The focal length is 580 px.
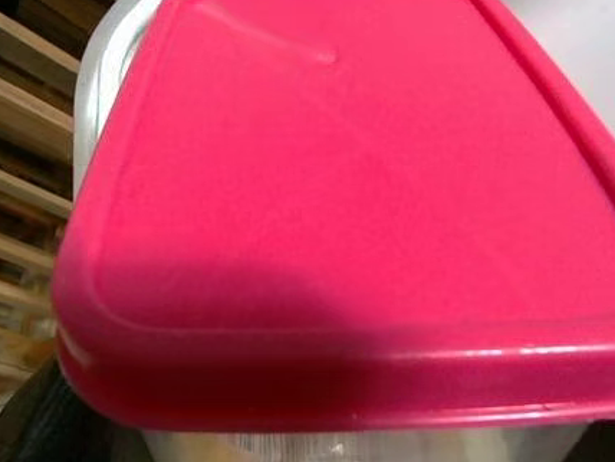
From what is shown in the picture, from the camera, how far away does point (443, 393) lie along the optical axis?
5.3 cm

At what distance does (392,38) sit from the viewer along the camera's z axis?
0.277ft

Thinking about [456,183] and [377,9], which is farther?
[377,9]

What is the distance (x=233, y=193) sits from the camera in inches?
2.44

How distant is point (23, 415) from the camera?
6.1 centimetres

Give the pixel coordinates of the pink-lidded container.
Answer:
[381,176]

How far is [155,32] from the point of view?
8.4 cm

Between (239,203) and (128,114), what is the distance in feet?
0.068

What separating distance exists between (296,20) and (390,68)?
1.8cm

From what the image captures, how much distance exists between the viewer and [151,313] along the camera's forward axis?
54mm

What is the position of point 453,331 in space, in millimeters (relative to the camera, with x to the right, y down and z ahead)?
(13, 9, 53)

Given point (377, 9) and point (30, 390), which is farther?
point (377, 9)

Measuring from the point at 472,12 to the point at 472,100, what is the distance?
0.023 m

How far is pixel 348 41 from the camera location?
84 mm

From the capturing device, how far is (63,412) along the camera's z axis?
2.37 inches

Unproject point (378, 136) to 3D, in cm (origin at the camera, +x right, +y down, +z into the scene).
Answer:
(0.8, -1.1, 7.0)

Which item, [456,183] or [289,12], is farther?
[289,12]
